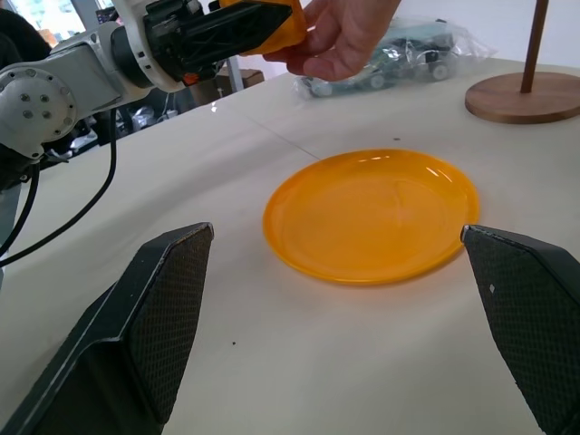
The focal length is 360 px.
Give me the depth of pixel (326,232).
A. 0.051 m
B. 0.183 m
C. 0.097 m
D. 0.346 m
D. 0.346 m
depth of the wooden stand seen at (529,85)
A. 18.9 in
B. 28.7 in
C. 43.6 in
A. 18.9 in
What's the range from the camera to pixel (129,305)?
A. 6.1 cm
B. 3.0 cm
A. 6.1 cm
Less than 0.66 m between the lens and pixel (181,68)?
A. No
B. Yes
B. Yes
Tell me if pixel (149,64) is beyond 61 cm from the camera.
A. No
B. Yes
A. No
